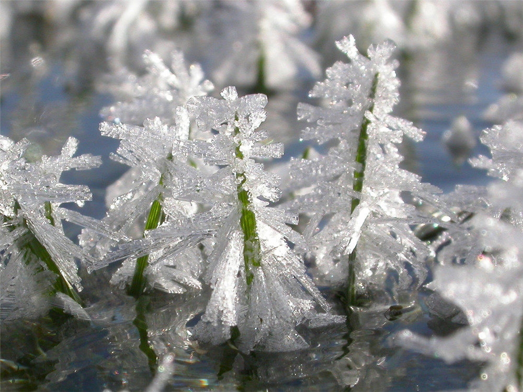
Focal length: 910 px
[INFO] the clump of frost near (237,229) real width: 4cm.
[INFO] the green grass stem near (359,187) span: 5cm.
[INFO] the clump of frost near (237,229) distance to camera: 17cm.
